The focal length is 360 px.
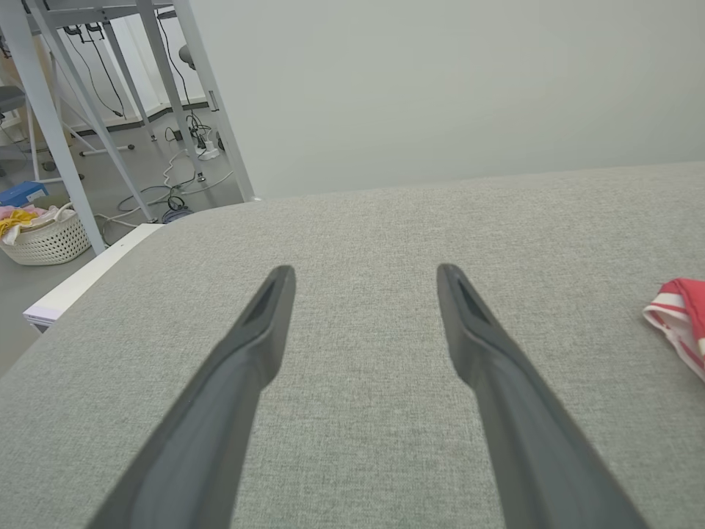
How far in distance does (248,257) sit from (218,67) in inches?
17.00

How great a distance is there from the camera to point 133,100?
2.293 metres

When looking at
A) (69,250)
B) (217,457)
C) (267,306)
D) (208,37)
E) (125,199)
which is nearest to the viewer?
(217,457)

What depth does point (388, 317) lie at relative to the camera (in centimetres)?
24.9

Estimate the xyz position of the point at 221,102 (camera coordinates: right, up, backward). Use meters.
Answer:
(-0.237, 0.294, -0.631)

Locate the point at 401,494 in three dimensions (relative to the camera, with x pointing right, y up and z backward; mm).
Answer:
(23, -107, -168)

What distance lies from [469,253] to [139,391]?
261 mm

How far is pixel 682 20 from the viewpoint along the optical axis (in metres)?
0.454

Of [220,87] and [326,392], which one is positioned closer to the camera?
[326,392]

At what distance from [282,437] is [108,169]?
238.2cm

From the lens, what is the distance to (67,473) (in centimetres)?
20.3

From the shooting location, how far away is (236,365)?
0.072m

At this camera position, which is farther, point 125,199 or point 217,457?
point 125,199

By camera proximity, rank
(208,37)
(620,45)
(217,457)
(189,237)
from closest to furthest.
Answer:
(217,457)
(189,237)
(620,45)
(208,37)

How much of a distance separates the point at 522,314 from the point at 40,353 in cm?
39.2

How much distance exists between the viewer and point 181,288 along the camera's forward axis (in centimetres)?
32.7

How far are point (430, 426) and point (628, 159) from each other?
637mm

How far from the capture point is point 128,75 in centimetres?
208.1

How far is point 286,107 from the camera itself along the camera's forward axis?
619 mm

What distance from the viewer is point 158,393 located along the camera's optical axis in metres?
0.236

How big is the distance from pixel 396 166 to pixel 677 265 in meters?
0.480

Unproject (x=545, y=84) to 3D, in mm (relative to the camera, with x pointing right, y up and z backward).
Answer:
(297, 277, -534)

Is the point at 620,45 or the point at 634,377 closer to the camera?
the point at 634,377
